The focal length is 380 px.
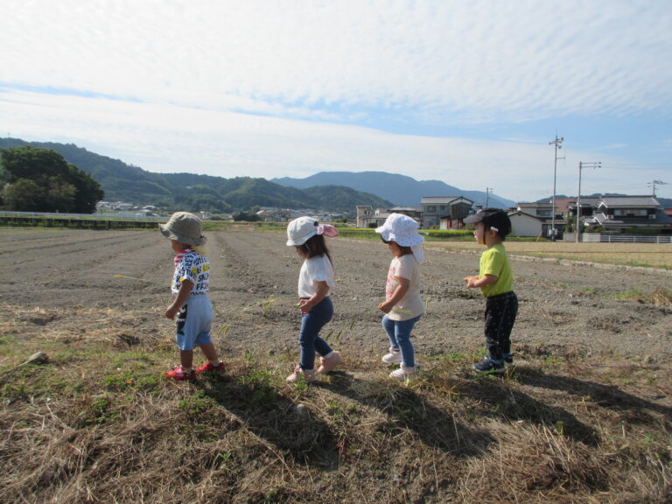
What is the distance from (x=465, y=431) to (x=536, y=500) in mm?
516

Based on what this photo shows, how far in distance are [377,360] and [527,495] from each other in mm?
1642

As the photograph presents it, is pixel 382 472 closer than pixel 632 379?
Yes

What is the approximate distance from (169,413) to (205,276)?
0.97 meters

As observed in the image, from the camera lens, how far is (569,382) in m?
3.05

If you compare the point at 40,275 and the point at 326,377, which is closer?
the point at 326,377

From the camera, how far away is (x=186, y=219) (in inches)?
111

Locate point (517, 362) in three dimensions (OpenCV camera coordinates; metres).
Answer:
(1.70, 1.03, 3.54)

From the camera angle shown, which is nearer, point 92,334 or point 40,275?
point 92,334

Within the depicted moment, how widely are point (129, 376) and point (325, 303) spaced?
5.02 ft

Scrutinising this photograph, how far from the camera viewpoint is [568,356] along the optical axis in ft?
12.2

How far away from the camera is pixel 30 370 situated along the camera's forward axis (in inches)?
109

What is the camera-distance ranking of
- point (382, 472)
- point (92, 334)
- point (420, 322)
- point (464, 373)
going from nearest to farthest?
point (382, 472)
point (464, 373)
point (92, 334)
point (420, 322)

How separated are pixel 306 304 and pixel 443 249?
2104 centimetres

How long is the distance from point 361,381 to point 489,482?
1105 millimetres

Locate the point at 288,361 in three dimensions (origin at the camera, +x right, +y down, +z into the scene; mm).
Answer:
(-431, 992, 3420)

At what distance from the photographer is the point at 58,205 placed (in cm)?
5294

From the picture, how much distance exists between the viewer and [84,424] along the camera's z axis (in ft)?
7.65

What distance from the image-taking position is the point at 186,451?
2.21 meters

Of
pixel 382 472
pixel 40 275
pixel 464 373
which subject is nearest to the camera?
pixel 382 472

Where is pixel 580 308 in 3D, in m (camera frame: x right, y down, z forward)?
(3.81, 0.88, 5.90)

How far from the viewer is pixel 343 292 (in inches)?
294

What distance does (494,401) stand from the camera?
9.03ft
